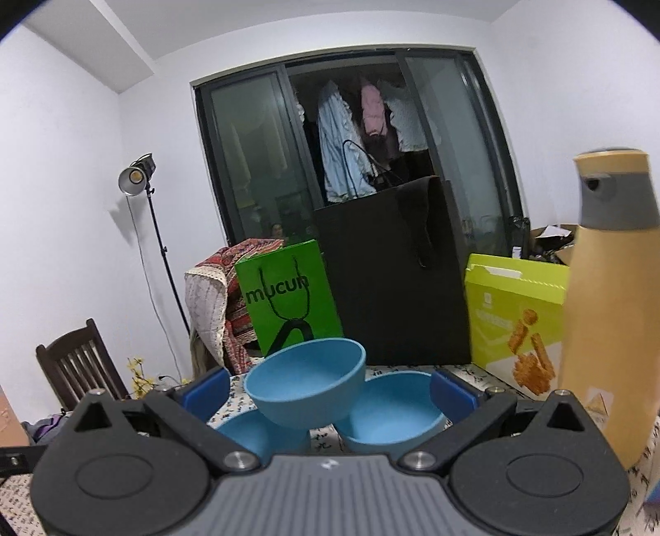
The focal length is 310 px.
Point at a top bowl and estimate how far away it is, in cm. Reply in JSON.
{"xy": [307, 382], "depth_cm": 42.5}
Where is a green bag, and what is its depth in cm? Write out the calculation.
Pixel: (289, 301)
Edges: (246, 309), (329, 286)
Size in the image = sqrt((329 - 246)**2 + (309 - 286)**2) = 86 px
True size ~ 17.4 cm
Depth = focal length * true size / size in the image = 310 * 17.4 / 86 = 62.7 cm
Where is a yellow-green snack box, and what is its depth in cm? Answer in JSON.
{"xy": [516, 326], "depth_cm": 37.3}
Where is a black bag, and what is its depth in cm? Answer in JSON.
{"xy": [392, 272], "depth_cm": 54.2}
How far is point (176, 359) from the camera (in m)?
1.877
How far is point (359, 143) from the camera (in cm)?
249.4
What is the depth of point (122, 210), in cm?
161.6
